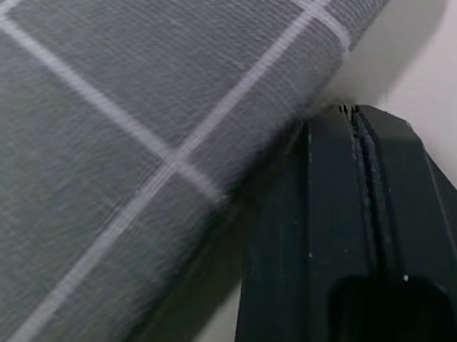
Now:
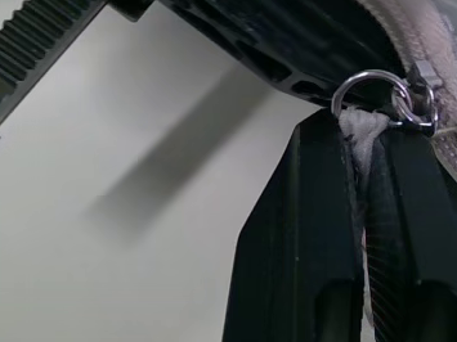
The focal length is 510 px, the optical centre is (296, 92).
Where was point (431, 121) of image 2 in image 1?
moved
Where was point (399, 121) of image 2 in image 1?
moved
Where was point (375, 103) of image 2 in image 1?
moved
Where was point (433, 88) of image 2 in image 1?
moved
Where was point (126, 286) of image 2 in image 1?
out of view
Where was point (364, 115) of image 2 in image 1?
moved
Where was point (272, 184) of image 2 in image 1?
on the gripper
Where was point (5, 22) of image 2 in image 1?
out of view
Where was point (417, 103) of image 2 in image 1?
moved
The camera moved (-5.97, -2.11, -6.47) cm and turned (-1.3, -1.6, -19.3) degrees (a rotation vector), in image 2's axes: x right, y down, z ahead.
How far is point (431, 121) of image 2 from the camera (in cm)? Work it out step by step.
Match in image 1: it moved, so can't triangulate
Depth: about 8.7 cm
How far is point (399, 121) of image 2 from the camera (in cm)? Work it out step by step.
Match in image 1: it moved, so can't triangulate
Depth: about 8.6 cm
